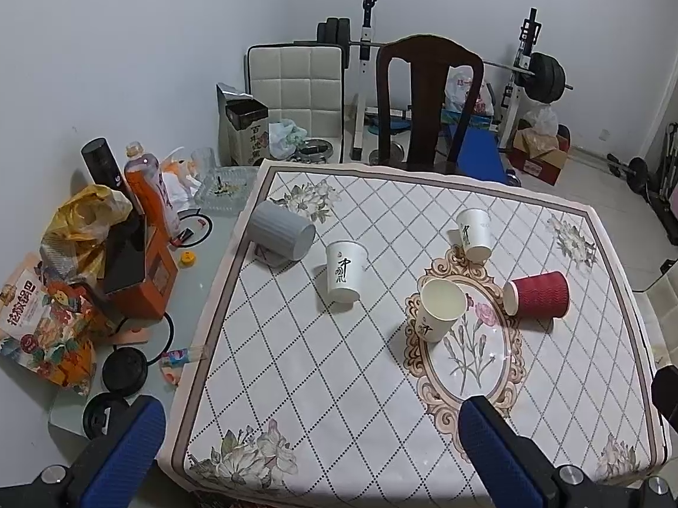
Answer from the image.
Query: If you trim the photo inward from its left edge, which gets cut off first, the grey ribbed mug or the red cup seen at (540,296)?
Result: the grey ribbed mug
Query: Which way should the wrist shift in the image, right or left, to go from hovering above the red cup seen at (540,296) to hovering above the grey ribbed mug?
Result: left
